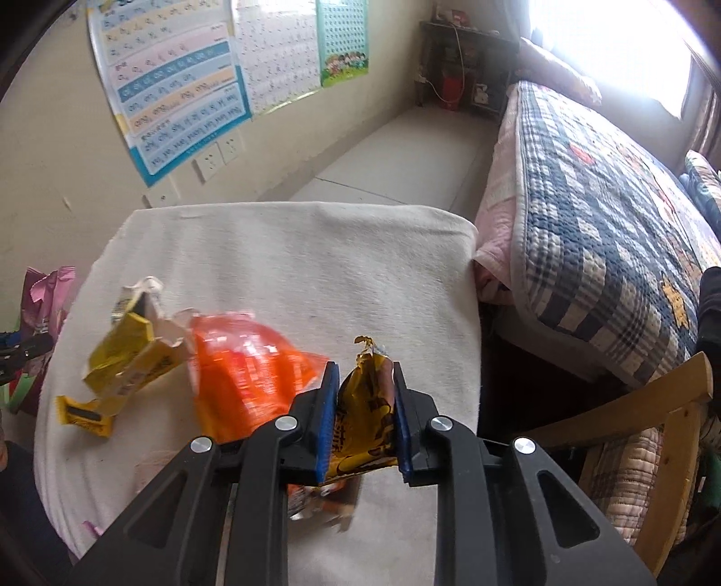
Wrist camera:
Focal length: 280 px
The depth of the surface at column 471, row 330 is 9.0 inches.
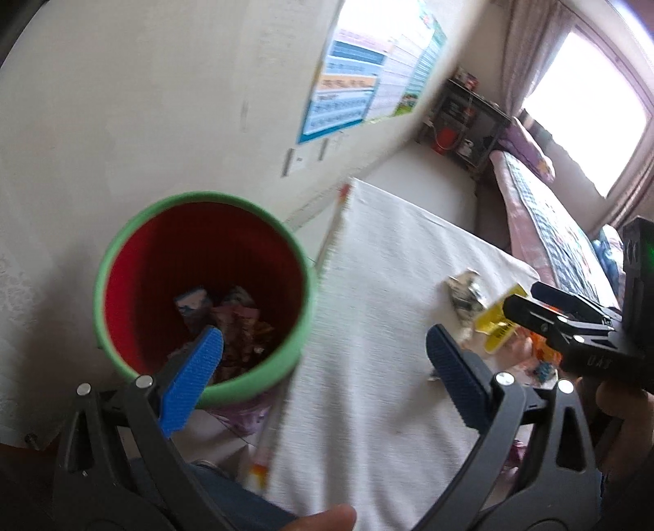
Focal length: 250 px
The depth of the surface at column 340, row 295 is 11.4 inches.
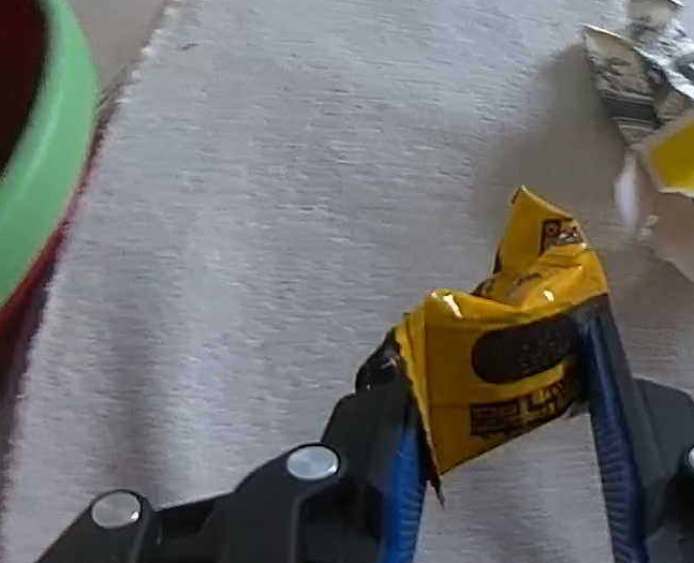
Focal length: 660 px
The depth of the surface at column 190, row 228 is 9.2 inches.
